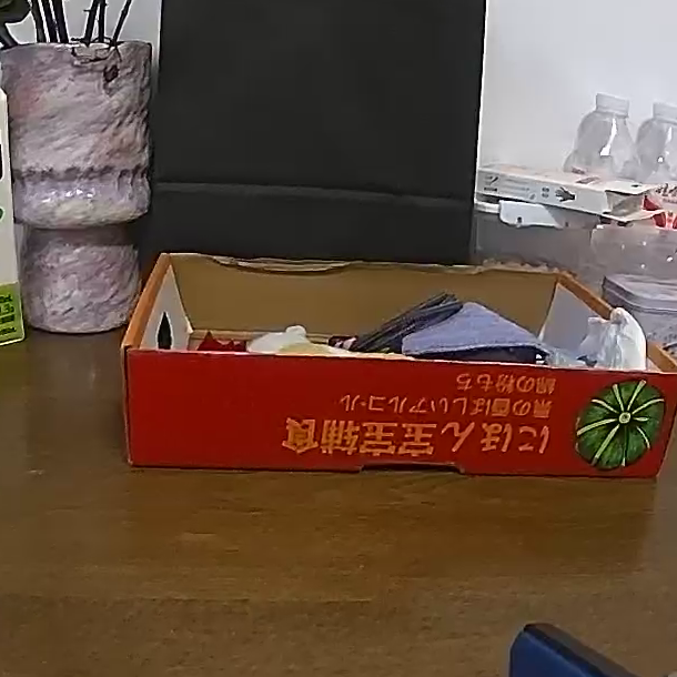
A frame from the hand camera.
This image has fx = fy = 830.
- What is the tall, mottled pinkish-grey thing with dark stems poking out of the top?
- A vase
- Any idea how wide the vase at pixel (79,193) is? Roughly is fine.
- ~107 millimetres.
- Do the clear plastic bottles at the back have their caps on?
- Yes, the two bottles in view have white caps on.
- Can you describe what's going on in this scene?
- An open red cardboard box with upside-down Asian lettering and a green pumpkin picture sits on a brown wooden table, holding a folded bluish cloth and other odds and ends. Behind it are a mottled vase, a large black panel-like object, and a cluster of clear bottles and containers against a white wall. Part of something dark blue pokes into view at the bottom right.
